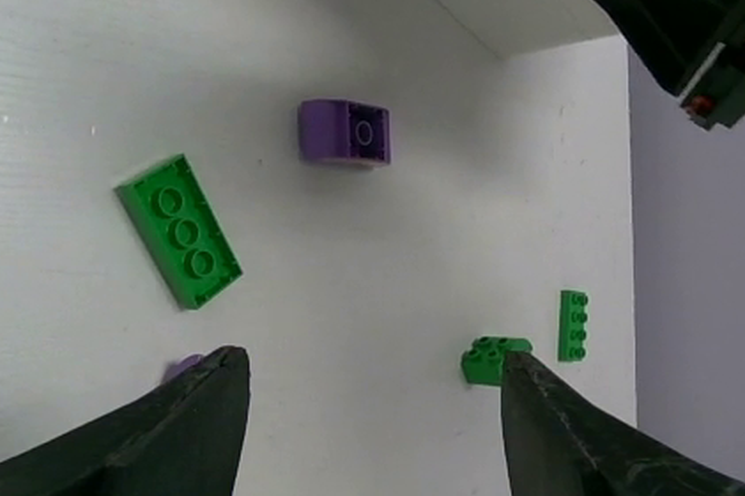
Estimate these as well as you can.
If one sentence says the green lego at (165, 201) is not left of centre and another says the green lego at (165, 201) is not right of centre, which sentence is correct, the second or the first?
The second

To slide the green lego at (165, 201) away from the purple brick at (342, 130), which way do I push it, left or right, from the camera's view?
Left

